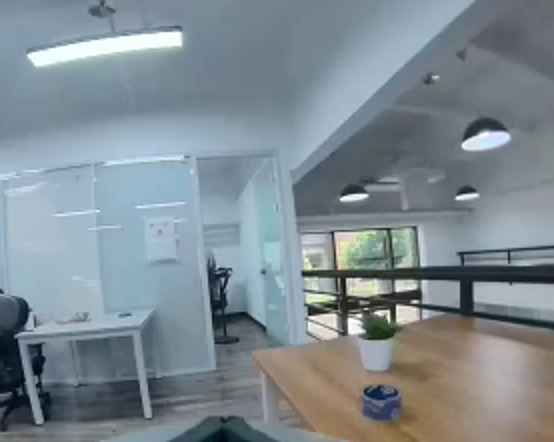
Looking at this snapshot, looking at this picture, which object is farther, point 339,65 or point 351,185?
point 351,185

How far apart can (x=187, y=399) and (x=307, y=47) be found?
11.585 ft

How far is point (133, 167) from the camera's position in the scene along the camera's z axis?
305.6 cm

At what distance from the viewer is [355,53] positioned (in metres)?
2.209

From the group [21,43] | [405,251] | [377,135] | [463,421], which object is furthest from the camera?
[405,251]

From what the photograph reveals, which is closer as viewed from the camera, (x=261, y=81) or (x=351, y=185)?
(x=261, y=81)

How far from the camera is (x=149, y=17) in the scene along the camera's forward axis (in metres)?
2.555

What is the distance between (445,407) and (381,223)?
19.758 feet

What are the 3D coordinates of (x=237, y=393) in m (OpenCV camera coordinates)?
(-0.311, 1.474, 2.324)

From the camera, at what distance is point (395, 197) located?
6194 mm

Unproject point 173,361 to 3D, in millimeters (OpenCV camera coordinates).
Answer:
(-1067, 1457, 2811)

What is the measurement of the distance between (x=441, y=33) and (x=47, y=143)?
3.642 metres

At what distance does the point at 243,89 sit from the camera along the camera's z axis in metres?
3.569

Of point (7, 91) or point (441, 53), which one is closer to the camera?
point (441, 53)

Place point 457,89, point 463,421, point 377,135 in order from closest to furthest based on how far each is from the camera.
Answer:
1. point 463,421
2. point 457,89
3. point 377,135

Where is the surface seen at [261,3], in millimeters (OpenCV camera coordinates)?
(-87, -2092, 2672)

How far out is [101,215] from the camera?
2.857m

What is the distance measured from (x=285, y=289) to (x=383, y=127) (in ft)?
12.355

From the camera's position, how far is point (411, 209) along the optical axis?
19.755ft

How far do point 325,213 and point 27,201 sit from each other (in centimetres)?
491.6

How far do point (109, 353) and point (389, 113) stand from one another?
540.5cm

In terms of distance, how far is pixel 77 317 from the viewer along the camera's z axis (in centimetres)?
241.8

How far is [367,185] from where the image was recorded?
5907 millimetres
